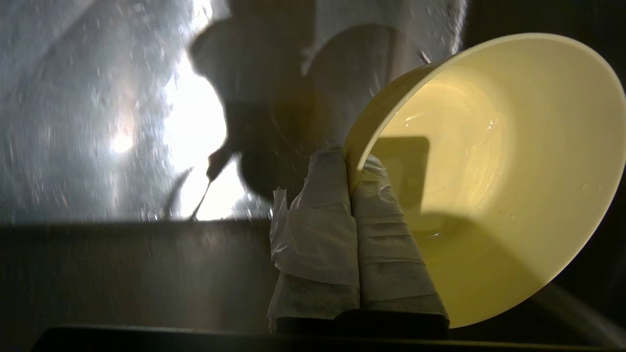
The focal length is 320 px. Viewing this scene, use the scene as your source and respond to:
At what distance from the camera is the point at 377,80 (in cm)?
30.6

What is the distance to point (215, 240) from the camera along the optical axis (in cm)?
29.9

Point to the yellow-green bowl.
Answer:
(489, 171)

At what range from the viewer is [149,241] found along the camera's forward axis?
0.29 m

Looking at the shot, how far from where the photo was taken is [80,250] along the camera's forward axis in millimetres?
270

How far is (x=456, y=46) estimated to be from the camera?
310 millimetres

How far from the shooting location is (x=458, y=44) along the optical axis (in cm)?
30.8
